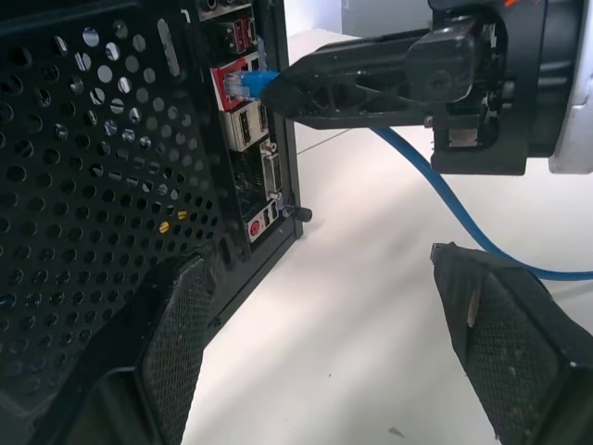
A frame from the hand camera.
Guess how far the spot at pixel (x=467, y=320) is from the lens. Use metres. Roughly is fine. Roughly 0.08 meters
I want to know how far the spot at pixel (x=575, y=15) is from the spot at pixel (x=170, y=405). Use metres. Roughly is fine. Roughly 0.13 meters
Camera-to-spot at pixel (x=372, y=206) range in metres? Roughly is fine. Roughly 0.30 meters
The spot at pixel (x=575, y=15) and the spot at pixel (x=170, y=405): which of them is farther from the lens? The spot at pixel (x=575, y=15)
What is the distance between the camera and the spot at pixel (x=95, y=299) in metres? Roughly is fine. Roughly 0.14 meters
